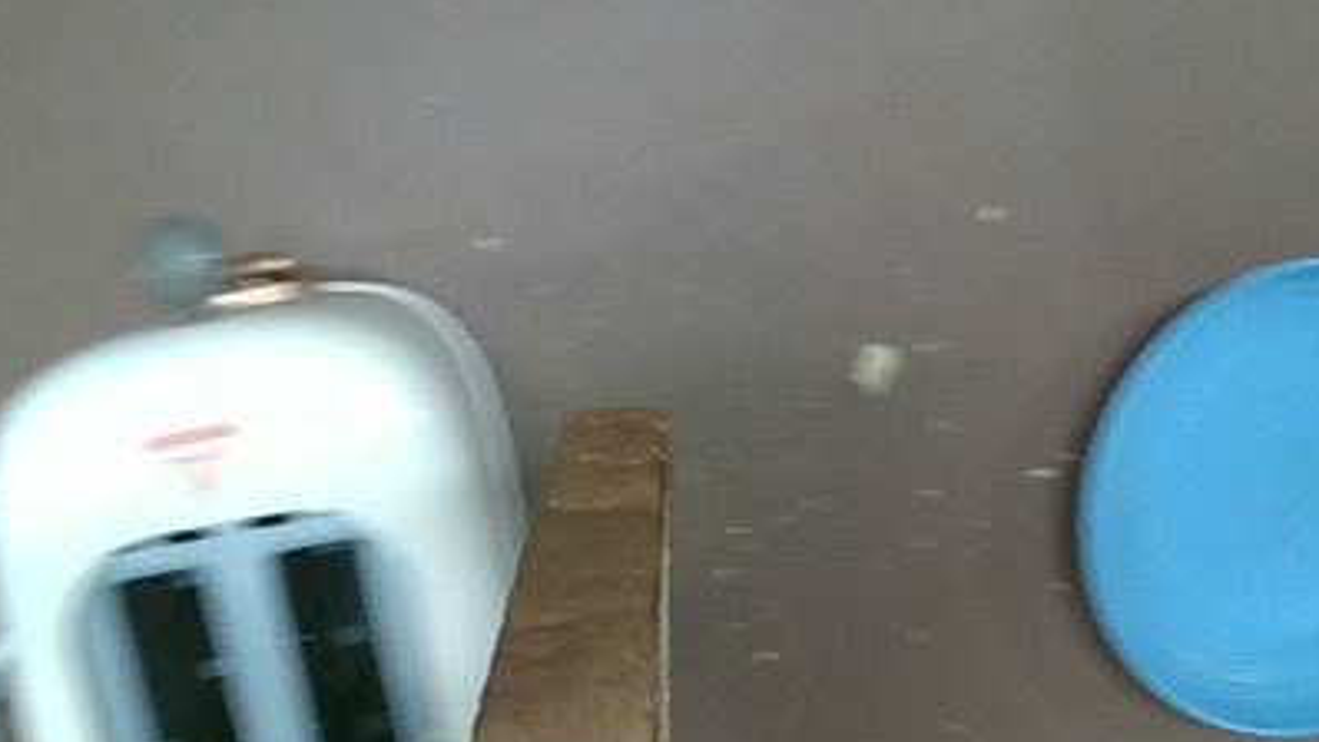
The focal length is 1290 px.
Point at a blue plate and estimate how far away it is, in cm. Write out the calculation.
Pixel: (1314, 478)
Endpoints: (1310, 260), (1310, 733)
Span in the image = 733 - 260 = 473 px
Physical span ~ 19.8 cm
Distance = focal length * physical span / span in the image = 1290 * 19.8 / 473 = 54.0 cm
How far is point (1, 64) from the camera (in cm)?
45.0
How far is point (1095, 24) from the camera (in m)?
0.498
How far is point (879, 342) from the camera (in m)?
0.509
